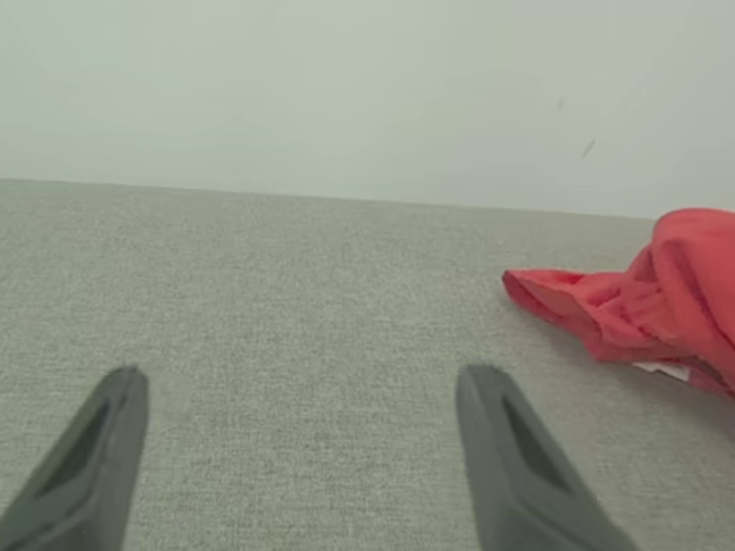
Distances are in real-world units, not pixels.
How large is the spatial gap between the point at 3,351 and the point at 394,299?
170mm

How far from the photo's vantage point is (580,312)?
31.7cm

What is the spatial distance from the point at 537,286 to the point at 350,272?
89 millimetres

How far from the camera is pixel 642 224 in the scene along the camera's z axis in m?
0.495

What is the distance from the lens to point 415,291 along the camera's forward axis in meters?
0.362

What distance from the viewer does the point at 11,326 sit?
30.6 centimetres

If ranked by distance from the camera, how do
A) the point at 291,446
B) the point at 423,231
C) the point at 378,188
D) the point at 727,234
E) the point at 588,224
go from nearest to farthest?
the point at 291,446 → the point at 727,234 → the point at 423,231 → the point at 588,224 → the point at 378,188

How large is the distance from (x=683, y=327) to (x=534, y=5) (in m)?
0.418

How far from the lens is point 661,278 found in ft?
0.972

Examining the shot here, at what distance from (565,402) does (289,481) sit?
11.5cm

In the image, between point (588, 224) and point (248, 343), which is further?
point (588, 224)

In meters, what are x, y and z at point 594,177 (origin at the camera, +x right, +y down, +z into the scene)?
(0.197, -0.083, 0.698)

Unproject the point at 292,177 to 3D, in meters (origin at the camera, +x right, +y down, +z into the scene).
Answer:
(-0.064, -0.084, 0.671)

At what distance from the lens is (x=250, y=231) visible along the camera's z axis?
1.368ft

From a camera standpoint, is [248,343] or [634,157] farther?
[634,157]

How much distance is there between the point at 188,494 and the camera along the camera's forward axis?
0.233 m

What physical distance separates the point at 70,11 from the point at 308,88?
0.196 m

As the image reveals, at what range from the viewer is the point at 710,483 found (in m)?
0.266

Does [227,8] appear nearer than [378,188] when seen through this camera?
Yes

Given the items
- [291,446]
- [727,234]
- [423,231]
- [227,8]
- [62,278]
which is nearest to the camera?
[291,446]

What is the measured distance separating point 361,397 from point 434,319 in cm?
6.8

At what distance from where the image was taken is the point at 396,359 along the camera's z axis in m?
0.307

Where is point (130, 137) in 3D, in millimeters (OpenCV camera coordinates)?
(-198, -116, 644)
